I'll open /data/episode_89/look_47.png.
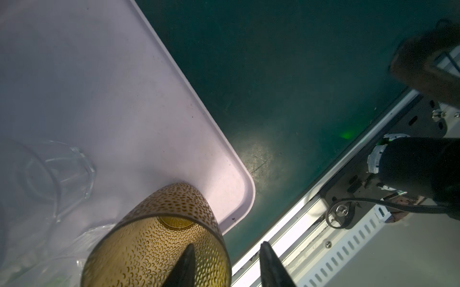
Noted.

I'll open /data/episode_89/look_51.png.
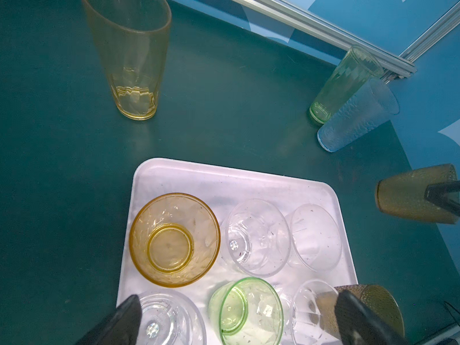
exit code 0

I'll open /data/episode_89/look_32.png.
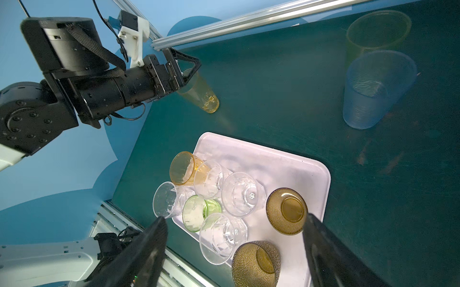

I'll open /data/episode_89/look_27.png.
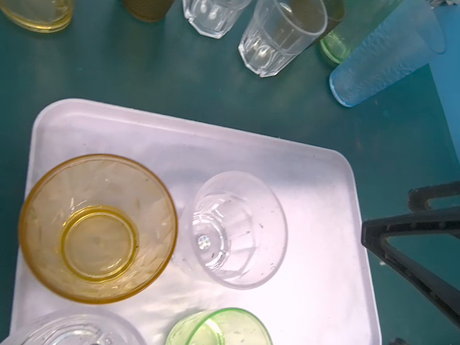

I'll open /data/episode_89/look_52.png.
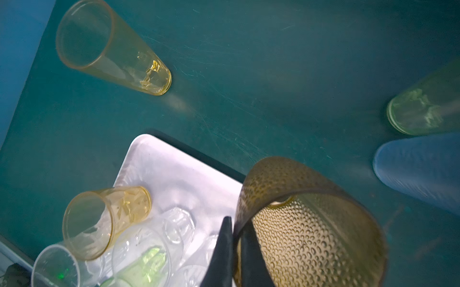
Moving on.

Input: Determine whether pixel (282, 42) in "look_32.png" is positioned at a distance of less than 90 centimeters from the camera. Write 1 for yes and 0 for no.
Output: 1
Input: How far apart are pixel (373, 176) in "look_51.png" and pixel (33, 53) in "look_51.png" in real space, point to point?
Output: I'd say 68.6 centimeters.
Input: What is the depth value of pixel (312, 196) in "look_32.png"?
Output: It's roughly 35.1 centimeters from the lens.
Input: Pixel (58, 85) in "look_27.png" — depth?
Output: Roughly 26.8 centimeters.
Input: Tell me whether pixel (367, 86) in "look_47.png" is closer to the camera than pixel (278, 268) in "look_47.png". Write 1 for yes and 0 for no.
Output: 0
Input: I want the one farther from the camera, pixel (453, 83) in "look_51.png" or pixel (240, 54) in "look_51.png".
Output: The farther one is pixel (453, 83) in "look_51.png".
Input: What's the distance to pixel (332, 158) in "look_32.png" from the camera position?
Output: Around 36.0 centimeters.
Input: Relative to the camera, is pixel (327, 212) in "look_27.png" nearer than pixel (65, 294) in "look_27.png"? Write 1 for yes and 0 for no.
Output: 0
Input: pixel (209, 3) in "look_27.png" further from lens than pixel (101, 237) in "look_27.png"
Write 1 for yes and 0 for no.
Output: 1
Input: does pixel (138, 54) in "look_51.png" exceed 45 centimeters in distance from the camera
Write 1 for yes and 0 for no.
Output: 0
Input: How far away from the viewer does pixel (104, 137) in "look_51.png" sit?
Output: 27.8 centimeters or so.
